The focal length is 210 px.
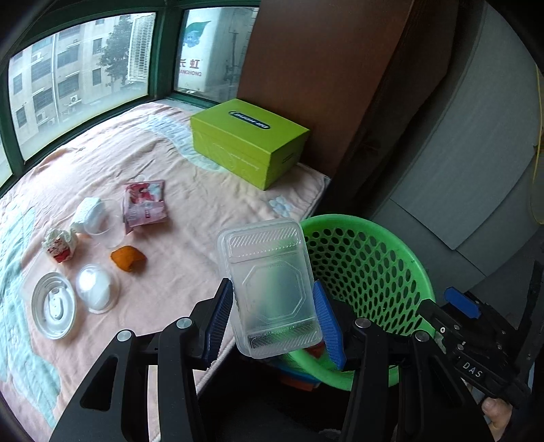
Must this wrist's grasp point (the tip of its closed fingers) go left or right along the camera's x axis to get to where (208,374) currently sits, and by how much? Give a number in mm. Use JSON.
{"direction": "left", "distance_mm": 69}

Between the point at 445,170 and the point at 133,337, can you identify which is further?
the point at 445,170

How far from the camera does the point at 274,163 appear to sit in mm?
350

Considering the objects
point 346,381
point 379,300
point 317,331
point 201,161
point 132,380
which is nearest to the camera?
point 132,380

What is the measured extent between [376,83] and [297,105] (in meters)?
0.18

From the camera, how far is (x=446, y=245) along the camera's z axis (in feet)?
1.98

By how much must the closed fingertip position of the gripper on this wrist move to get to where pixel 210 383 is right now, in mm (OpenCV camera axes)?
(-67, 134, 51)

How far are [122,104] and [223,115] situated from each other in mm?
541

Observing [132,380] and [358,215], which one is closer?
[132,380]

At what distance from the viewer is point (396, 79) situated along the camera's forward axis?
44.1 cm

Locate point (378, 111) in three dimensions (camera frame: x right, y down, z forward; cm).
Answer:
(35.9, -40.2, 54.7)

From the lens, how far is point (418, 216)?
2.006 ft

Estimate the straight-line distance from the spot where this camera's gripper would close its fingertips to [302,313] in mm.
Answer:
30

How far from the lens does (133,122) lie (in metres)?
0.47

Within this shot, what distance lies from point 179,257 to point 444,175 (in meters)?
0.73

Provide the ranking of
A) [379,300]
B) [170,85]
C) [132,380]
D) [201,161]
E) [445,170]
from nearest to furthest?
[132,380]
[379,300]
[201,161]
[445,170]
[170,85]

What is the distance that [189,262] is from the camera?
10.42 inches

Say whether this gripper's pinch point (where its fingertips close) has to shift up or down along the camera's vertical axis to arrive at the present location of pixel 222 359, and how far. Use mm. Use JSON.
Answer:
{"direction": "down", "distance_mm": 109}

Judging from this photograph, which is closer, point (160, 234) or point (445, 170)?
point (160, 234)

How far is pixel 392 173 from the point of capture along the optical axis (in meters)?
0.63

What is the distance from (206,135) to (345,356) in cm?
42.2

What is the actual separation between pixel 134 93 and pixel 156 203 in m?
0.65

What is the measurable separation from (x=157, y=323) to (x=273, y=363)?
10.66 inches

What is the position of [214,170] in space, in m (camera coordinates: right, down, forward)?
(-0.113, -0.121, 0.394)

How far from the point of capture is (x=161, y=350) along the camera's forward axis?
58 millimetres

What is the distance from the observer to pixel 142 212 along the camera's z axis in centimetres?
26.2

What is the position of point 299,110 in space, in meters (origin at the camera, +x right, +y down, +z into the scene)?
(0.060, -0.263, 0.398)
